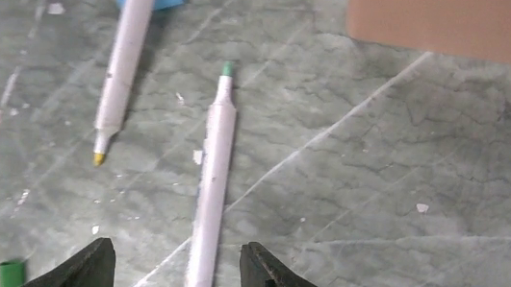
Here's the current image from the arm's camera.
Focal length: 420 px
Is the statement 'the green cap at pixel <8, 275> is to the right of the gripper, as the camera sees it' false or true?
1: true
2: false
2
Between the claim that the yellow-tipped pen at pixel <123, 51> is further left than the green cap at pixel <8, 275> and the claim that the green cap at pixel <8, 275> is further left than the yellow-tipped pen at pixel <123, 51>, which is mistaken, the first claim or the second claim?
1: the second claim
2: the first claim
2
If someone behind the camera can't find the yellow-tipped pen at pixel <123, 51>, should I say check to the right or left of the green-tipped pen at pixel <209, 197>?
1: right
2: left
2
